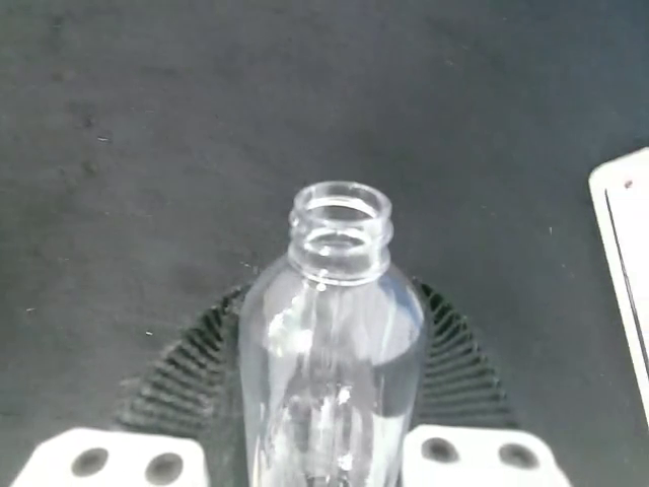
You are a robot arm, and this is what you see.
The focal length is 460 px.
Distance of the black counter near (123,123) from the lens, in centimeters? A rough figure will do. 18
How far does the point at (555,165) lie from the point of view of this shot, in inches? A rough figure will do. 8
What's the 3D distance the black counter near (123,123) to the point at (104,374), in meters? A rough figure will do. 0.10
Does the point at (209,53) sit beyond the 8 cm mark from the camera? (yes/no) yes
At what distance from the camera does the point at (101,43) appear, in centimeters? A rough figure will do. 18
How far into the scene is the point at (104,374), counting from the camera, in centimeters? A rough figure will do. 19
